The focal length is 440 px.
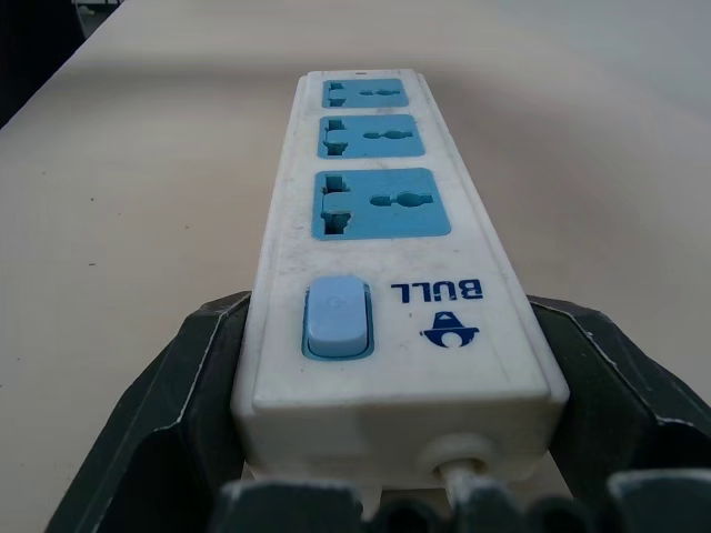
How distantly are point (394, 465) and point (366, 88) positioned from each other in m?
0.138

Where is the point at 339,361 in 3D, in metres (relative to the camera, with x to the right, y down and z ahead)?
(-0.002, 0.015, 0.071)

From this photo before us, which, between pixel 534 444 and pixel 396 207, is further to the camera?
pixel 396 207

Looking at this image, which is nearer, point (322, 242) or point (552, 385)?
point (552, 385)

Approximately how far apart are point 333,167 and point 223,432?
0.078 metres

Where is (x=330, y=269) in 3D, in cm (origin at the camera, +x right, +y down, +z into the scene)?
(-0.4, 0.1, 8.8)

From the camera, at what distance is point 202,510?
0.203 ft

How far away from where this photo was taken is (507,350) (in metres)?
0.071

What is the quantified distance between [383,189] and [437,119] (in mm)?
51

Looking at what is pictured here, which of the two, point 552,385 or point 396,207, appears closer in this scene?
point 552,385

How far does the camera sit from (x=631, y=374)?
6.1cm

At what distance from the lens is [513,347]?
2.82 inches

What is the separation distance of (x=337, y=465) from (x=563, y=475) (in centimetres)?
3.8

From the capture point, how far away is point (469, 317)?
3.03 inches

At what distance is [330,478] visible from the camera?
7.8 centimetres

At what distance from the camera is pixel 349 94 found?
164 mm

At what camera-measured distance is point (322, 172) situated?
11.9cm
